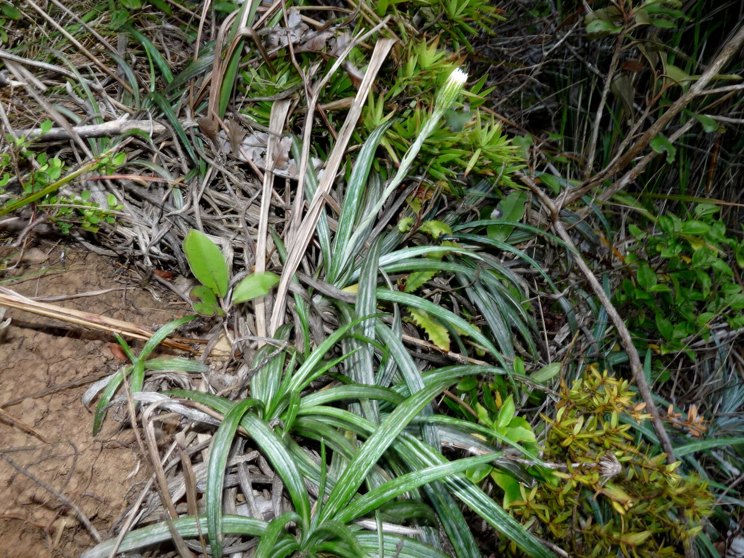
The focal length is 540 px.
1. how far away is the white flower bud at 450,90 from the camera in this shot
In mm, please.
341 millimetres
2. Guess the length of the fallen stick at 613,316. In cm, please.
23.9 centimetres
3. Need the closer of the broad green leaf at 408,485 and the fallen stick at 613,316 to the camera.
the broad green leaf
